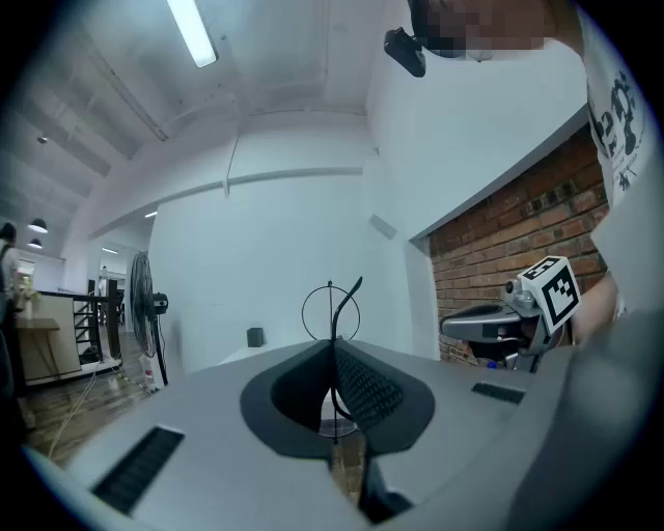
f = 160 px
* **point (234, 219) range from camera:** 48.2 in
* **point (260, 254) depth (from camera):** 46.7 in
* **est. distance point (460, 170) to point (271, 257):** 51.6 in
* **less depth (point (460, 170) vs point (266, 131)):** Point (460, 170)
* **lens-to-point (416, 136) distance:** 30.2 in
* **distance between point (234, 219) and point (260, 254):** 17.0 in
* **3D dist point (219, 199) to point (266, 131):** 36.7 in
